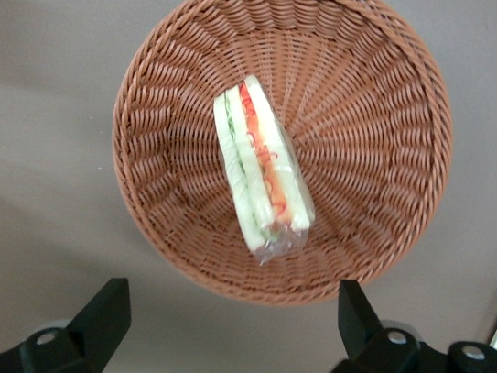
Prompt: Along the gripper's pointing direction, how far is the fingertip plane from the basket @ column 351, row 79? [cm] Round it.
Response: approximately 18 cm

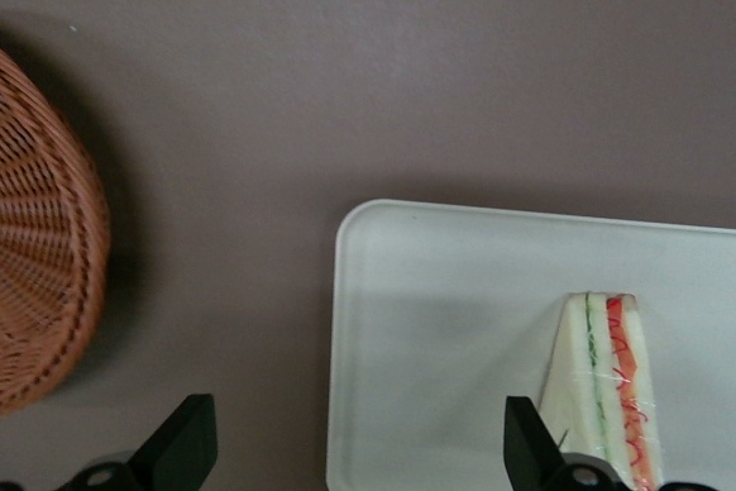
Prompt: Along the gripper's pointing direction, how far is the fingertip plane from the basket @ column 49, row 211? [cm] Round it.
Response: approximately 19 cm

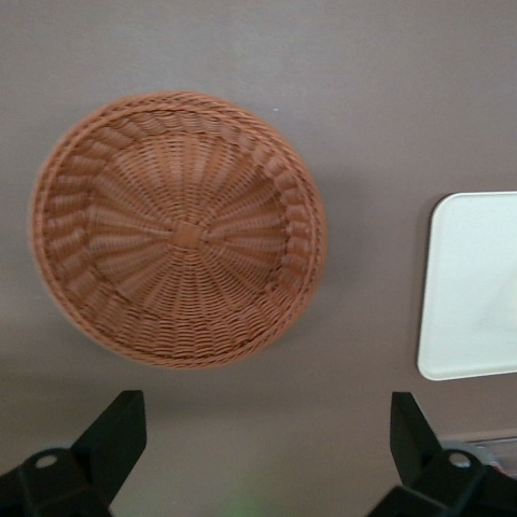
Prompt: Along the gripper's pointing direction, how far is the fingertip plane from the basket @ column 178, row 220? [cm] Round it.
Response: approximately 31 cm

